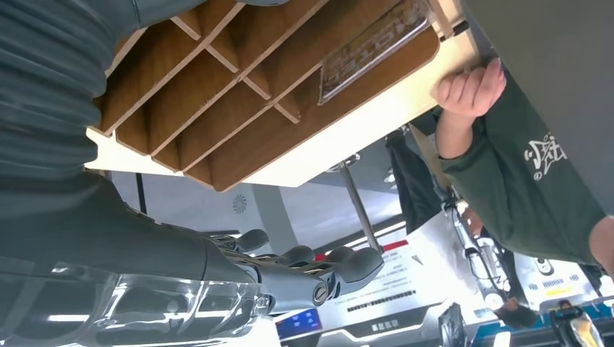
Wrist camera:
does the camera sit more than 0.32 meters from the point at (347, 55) No
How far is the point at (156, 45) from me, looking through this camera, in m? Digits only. 0.181
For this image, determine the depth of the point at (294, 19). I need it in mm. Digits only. 158
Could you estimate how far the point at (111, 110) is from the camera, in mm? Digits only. 195
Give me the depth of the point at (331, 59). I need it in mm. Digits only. 167
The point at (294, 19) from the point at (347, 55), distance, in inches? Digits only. 1.3
